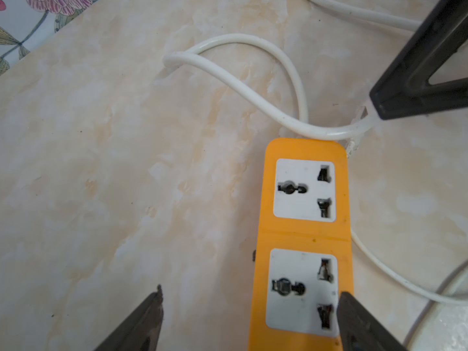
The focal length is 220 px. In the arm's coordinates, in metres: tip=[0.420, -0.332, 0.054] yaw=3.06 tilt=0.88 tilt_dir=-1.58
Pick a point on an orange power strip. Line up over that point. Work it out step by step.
Orange power strip: at (303, 268)
Spot straight below the gripper: (253, 303)
Offset right in the picture: about 0.025 m
Offset up in the picture: about 0.015 m
Picture right, in the arm's axes = (cos(yaw), sin(yaw)) = (cos(3.06), sin(3.06)) = (-0.997, 0.082)
Picture up, in the arm's axes = (-sin(yaw), cos(yaw)) = (-0.082, -0.997)
Move = offset right * picture right + offset up * picture up = 0.025 * (-0.997, 0.082) + 0.015 * (-0.082, -0.997) = (-0.026, -0.013) m
Target = tip + move = (0.420, -0.332) + (-0.026, -0.013) = (0.394, -0.345) m
Distance to move = sqrt((-0.026)^2 + (-0.013)^2) = 0.029 m
Lined up before moving (within 0.02 m)? 0.029 >= 0.02, so no
